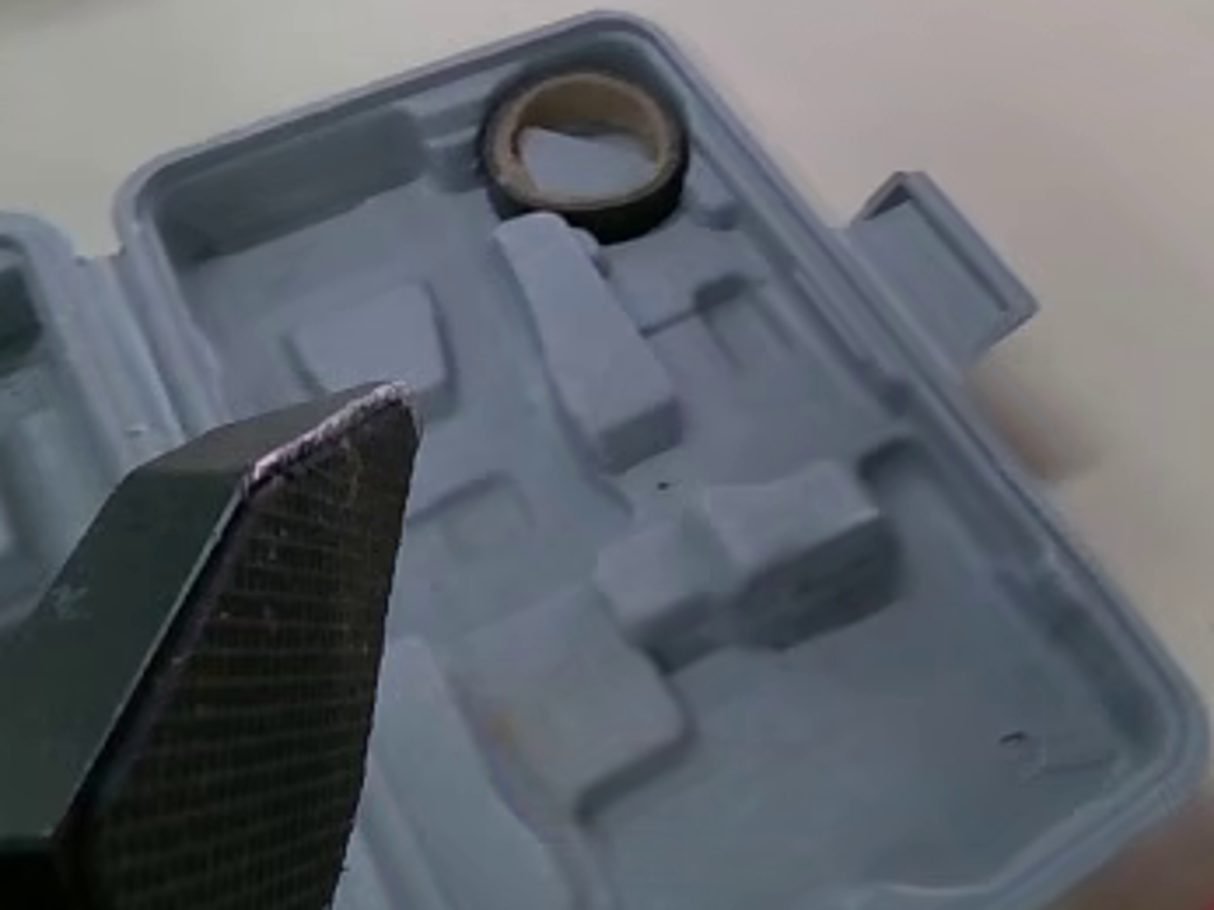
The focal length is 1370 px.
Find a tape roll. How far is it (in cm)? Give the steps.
Position in the image: (582, 99)
Edges: (483, 123), (682, 177)
Size in pixels = √((682 - 483)² + (177 - 123)²) = 206 px
Real size ≈ 4.5 cm
Depth = focal length × real size / size in pixels = 1370 × 4.5 / 206 = 29.9 cm
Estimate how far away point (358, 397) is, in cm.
9.5
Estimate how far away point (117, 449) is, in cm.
22.9
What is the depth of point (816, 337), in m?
0.264
